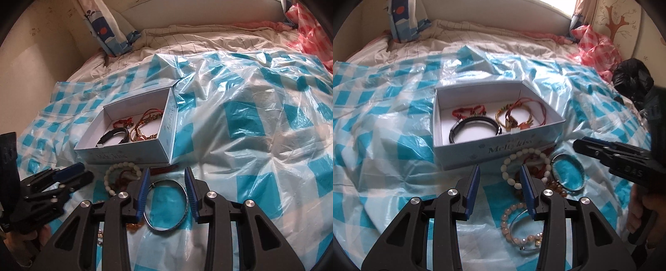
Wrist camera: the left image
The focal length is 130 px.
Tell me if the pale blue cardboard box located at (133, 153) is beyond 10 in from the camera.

no

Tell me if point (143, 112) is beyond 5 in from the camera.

yes

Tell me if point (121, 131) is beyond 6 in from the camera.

yes

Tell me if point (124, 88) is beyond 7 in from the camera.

yes

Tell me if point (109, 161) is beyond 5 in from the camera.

yes

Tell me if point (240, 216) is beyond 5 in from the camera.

no

